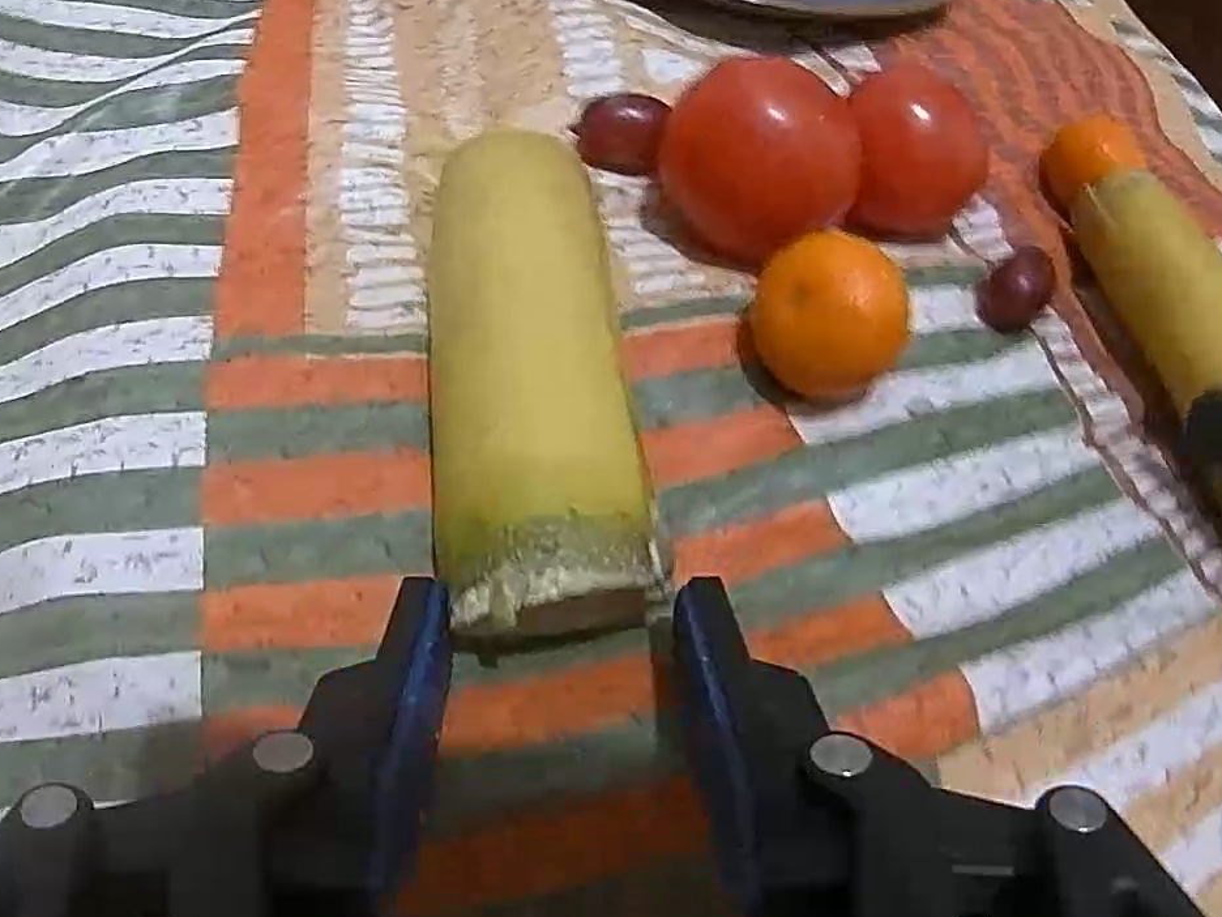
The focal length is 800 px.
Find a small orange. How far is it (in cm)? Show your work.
Position in the image: (829, 319)
Edges: (772, 257), (885, 370)
Span in pixels = √((885 - 772)² + (370 - 257)²) = 160 px
Actual span ≈ 3.2 cm
Depth = focal length · actual span / span in pixels = 800 · 3.2 / 160 = 16.0 cm
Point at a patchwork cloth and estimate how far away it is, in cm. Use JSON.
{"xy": [25, 413], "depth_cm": 14.1}
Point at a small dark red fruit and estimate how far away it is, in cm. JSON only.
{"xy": [619, 131], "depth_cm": 19.5}
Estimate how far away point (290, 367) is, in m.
0.15
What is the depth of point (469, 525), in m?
0.12
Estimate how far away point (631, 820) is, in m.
0.11
